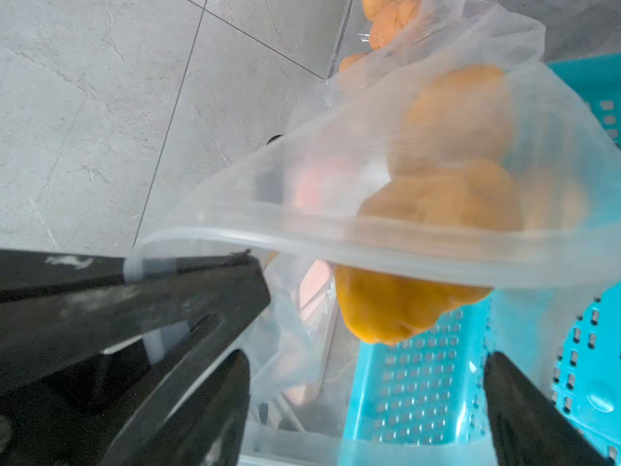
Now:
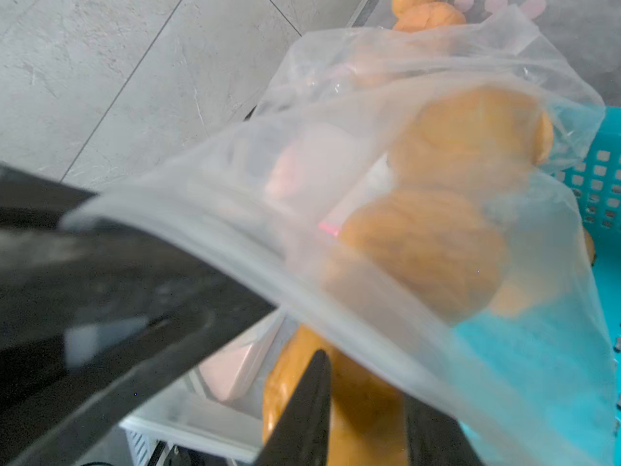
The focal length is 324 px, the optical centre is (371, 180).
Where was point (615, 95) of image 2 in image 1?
[591, 33]
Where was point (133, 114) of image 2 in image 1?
[173, 179]
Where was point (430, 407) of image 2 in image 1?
moved
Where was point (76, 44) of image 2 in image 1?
[115, 136]
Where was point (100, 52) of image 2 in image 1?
[134, 136]
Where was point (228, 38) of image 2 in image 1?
[233, 89]
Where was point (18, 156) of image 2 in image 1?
[96, 240]
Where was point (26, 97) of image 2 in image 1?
[90, 191]
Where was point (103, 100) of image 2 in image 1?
[147, 175]
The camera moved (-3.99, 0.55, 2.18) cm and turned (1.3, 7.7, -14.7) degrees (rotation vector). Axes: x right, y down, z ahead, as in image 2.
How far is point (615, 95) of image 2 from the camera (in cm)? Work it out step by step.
In image 1: (591, 33)
Lens distortion: small, but non-square pixels can throw off triangulation
Depth by eye ≈ 27.0 cm
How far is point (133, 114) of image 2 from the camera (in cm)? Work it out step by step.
In image 1: (173, 179)
Lens distortion: small
Without the rotation = (173, 179) rotated by (-1.3, -7.7, 14.7) degrees = (115, 126)
Parallax in x = 115 - 133 = -18 px
Pixels from centre = 115 - 371 = -256 px
Depth = (focal length × move right - pixels from centre × move ahead) / parallax = (324 × (-3.99) - (-256) × 2.18) / (-18) = (-1292.76 - (-558.08)) / (-18) = -734.68 / (-18) = 40.8 cm
